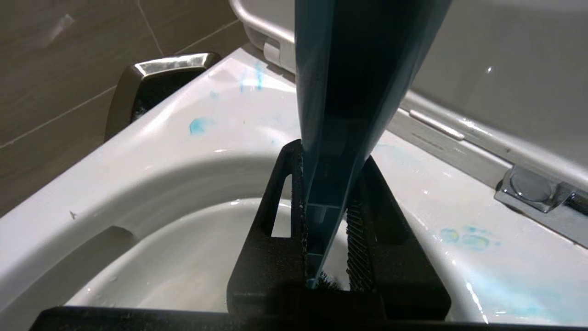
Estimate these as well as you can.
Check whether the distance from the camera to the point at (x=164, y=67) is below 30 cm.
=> no
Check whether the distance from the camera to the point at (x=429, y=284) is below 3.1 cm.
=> no
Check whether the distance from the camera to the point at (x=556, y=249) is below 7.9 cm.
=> no
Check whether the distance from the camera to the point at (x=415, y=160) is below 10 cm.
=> no
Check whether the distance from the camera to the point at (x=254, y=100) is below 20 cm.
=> no
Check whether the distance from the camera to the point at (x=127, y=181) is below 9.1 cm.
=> no
